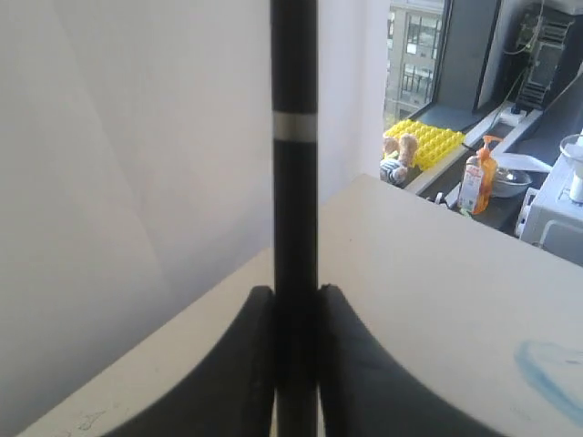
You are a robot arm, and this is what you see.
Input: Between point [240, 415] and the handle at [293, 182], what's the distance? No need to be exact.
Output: 5 centimetres
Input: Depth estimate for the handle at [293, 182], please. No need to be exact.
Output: 9 centimetres
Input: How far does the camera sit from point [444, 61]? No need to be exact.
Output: 223 centimetres
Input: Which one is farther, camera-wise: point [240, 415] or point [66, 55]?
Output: point [66, 55]
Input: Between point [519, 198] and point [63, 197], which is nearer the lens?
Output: point [63, 197]
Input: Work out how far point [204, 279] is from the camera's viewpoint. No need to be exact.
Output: 57 centimetres
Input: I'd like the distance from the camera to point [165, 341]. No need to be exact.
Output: 45 centimetres
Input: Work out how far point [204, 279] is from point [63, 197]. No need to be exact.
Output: 23 centimetres
